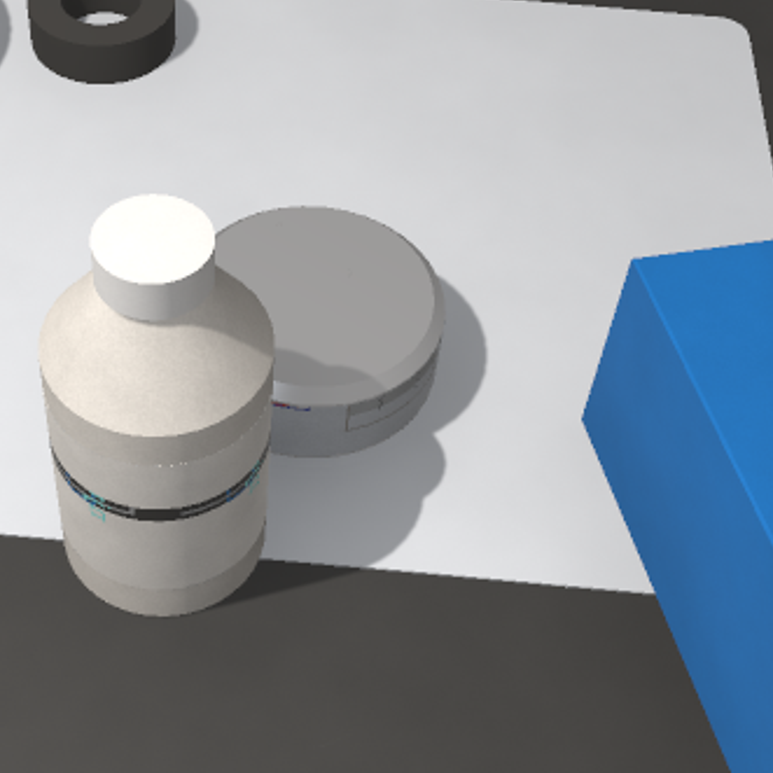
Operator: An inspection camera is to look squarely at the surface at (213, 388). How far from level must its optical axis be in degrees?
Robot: 35
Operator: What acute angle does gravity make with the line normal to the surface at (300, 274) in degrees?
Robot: 0
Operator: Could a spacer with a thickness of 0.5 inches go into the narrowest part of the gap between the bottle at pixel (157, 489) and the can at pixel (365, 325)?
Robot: no
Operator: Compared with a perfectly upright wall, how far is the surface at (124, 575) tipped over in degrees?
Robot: 0
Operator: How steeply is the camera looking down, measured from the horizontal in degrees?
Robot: 51
